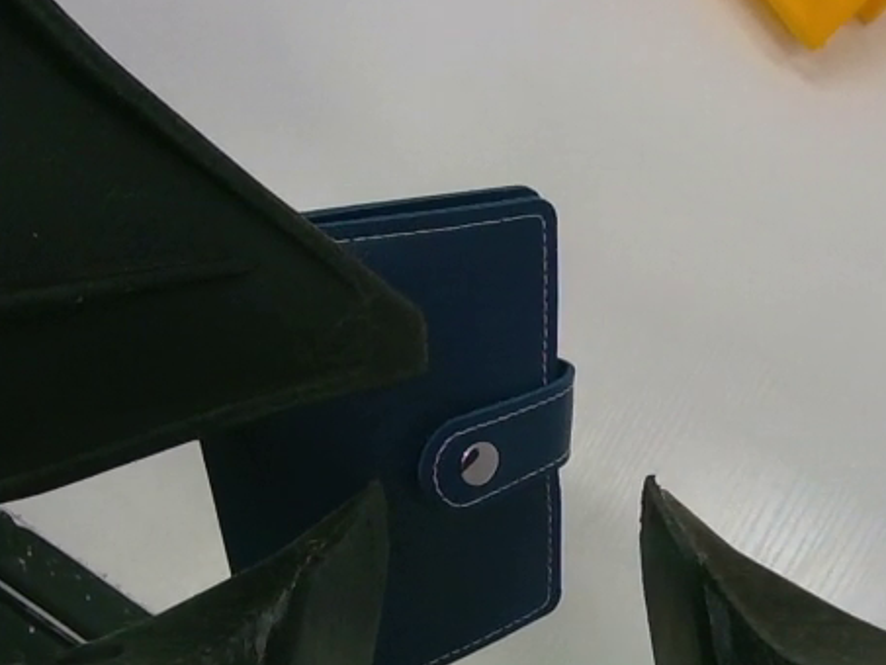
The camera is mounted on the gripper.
* **fingertips to the round metal snap at (480, 464) (meters):** 0.02
